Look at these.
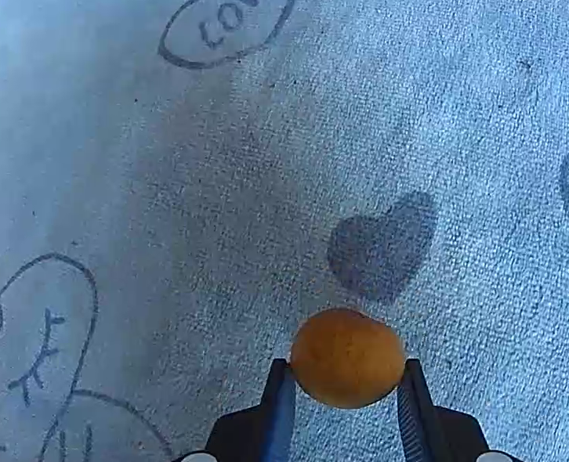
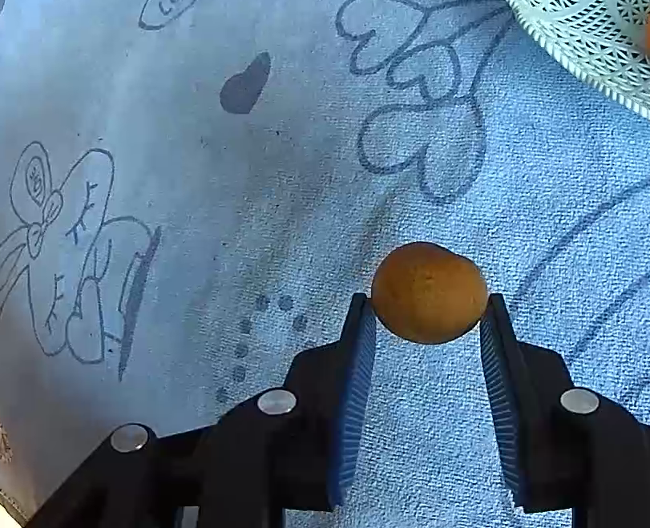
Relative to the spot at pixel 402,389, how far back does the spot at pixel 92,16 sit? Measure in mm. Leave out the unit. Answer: 153
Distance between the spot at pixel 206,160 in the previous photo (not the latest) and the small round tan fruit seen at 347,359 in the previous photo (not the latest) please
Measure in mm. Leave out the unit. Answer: 100
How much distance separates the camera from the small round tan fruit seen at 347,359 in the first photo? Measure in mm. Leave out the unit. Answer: 102
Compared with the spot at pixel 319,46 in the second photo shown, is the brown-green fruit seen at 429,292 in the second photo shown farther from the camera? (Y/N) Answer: N
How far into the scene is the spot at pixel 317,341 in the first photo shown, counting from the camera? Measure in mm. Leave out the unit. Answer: 106
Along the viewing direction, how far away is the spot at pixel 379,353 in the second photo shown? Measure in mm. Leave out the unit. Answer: 201
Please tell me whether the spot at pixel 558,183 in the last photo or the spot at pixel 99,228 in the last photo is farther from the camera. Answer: spot at pixel 99,228 in the last photo
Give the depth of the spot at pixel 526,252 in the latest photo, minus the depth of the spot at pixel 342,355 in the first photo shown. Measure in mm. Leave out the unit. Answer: 78
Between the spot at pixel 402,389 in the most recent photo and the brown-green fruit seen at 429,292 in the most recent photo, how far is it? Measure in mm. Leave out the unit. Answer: 101
